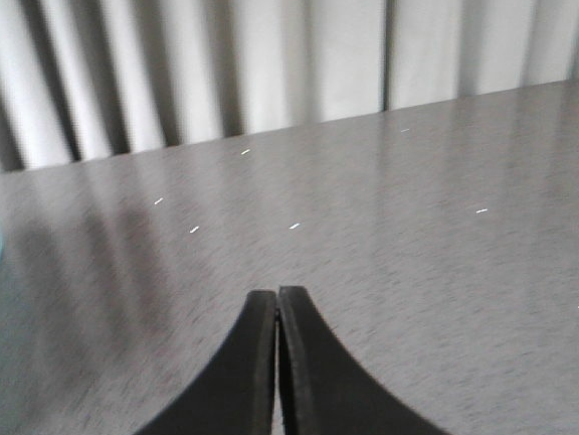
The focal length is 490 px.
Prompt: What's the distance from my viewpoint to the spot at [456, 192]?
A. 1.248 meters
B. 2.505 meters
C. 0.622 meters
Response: C. 0.622 meters

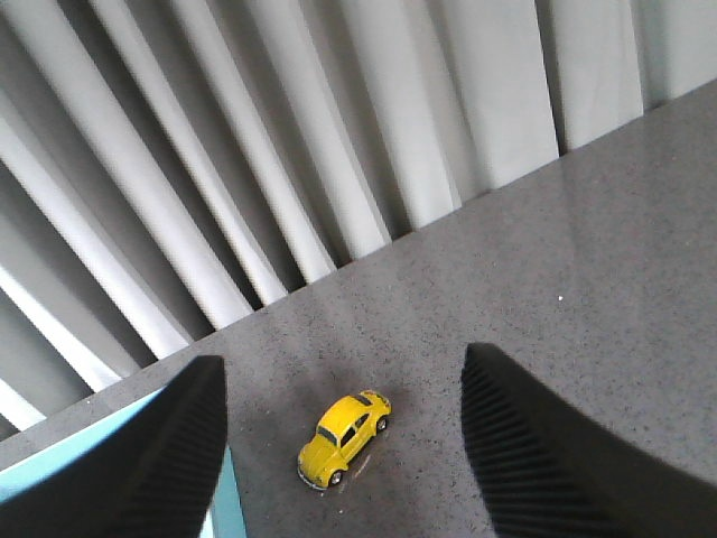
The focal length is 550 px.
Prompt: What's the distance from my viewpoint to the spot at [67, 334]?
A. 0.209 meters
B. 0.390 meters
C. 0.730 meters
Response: C. 0.730 meters

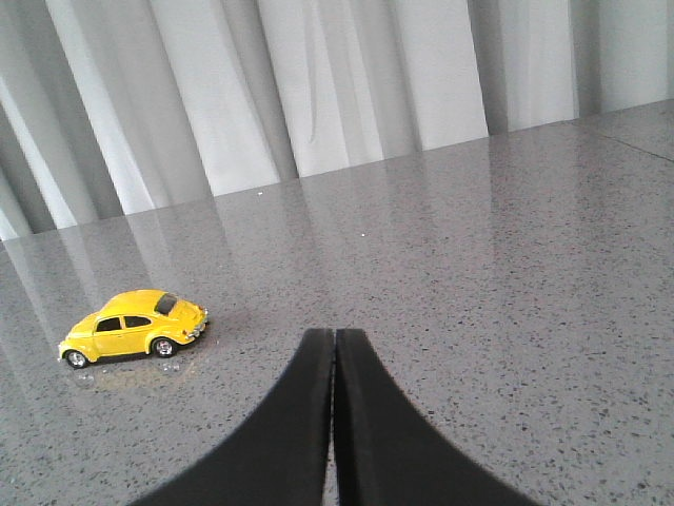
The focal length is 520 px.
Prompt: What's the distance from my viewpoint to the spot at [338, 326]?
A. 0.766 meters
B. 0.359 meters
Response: B. 0.359 meters

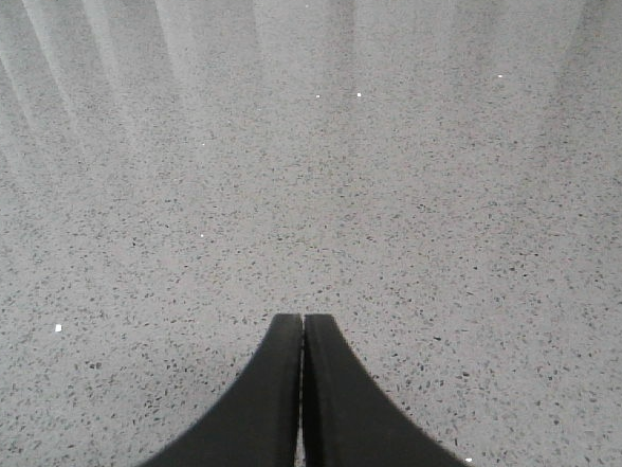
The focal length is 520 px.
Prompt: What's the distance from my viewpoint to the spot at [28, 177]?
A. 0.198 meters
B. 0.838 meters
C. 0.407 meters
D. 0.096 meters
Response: C. 0.407 meters

